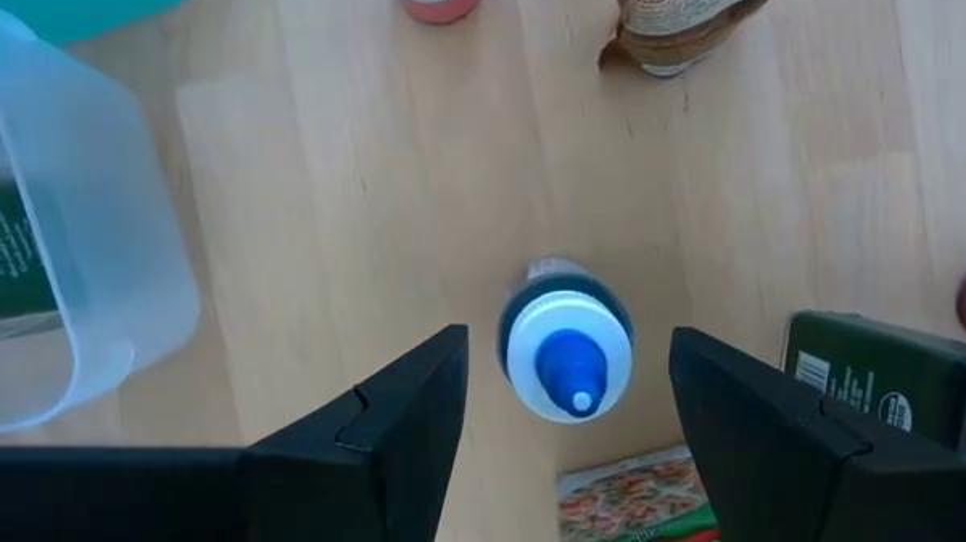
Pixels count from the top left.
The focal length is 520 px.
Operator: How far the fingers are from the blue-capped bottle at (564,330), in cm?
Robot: About 0.4 centimetres
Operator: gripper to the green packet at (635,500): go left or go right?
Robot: Right
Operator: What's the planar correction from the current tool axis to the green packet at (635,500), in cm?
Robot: 2.9 centimetres right, 8.4 centimetres down
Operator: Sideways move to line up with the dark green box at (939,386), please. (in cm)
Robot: 9.5 centimetres right
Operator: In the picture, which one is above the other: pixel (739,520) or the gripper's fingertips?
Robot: The gripper's fingertips
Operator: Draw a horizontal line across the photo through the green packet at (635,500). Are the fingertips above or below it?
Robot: Above
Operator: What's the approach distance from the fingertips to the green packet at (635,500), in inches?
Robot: About 1.7 inches
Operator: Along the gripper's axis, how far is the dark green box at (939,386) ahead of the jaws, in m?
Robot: About 0.015 metres
